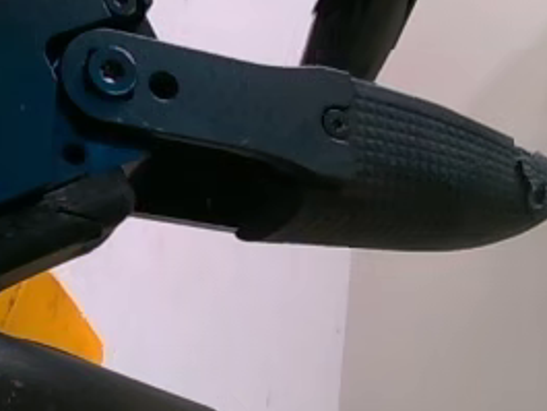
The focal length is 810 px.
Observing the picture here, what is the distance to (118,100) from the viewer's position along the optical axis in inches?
3.28

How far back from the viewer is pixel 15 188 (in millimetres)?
79

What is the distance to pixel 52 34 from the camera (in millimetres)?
84

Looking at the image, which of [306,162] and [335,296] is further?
[335,296]

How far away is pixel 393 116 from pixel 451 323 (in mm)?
676

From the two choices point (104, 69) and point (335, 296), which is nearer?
point (104, 69)

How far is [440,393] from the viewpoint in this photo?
73.2 centimetres

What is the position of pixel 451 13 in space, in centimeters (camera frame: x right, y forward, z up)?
(18.3, 88.4, 20.1)

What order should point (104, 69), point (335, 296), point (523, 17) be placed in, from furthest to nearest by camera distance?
point (523, 17) → point (335, 296) → point (104, 69)

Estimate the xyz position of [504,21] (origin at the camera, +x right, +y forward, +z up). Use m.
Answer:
(0.233, 0.867, 0.188)

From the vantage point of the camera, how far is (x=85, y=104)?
0.08 metres

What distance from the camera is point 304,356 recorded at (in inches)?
24.04

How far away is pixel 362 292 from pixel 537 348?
155 millimetres

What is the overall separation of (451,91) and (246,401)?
0.47 m

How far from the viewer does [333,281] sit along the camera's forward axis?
700 mm

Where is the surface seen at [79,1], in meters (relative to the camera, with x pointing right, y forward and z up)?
(-0.021, 0.087, 0.022)

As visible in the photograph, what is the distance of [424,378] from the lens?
28.95 inches

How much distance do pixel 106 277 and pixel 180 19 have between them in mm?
147

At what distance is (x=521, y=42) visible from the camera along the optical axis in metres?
0.86

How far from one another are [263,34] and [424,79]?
1.252ft

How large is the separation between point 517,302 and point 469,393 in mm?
91

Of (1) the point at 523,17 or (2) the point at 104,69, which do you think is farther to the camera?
(1) the point at 523,17

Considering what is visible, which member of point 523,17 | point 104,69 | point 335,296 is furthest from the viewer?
point 523,17
